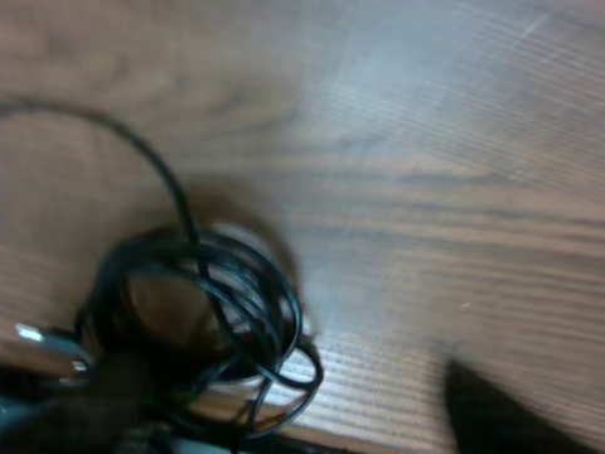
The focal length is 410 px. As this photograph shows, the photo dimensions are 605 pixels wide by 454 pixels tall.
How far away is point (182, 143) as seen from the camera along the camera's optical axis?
23.6cm

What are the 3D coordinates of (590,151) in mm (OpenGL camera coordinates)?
(169, 44, -243)

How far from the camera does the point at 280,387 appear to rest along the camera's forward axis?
273mm

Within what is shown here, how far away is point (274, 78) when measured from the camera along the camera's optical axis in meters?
0.230

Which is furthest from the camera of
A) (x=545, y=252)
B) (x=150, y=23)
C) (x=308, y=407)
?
(x=308, y=407)

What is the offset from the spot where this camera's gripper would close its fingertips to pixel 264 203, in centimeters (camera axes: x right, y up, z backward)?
(-2.0, 4.8, -15.1)

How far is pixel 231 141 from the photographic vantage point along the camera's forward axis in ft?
0.778

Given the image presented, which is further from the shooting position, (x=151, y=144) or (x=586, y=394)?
(x=586, y=394)

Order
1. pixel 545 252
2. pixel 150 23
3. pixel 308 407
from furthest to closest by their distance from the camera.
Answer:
1. pixel 308 407
2. pixel 545 252
3. pixel 150 23

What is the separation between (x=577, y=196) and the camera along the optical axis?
249mm

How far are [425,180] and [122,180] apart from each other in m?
0.180

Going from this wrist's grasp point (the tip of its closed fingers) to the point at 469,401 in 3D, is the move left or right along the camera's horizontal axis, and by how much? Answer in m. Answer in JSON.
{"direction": "right", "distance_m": 0.038}

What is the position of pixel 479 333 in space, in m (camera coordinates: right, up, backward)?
(0.115, -0.069, -0.268)

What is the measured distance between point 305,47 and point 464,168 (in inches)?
4.54

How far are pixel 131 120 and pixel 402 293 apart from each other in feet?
0.636

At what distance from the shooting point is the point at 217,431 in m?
0.270

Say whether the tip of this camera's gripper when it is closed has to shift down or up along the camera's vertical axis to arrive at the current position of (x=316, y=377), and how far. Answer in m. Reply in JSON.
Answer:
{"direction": "down", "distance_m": 0.065}

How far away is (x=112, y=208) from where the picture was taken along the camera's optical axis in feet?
0.801

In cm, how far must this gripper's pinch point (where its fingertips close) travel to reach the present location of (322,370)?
18.7

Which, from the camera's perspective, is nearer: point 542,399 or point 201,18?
point 201,18

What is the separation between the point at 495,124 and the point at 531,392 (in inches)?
7.15

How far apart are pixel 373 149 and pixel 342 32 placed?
6.7 centimetres

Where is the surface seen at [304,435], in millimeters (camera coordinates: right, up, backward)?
(1, -145, -283)

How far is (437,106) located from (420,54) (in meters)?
0.030

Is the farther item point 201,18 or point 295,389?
point 295,389

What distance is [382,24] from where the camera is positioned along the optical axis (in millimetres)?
225

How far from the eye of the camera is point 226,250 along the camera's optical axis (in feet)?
0.773
